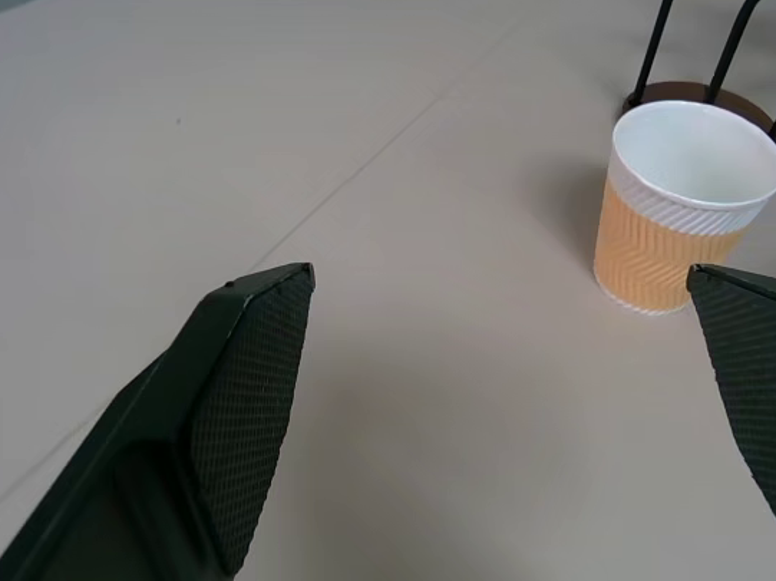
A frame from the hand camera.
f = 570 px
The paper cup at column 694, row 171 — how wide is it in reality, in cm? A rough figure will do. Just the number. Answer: 7
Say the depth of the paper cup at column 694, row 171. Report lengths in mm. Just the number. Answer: 279
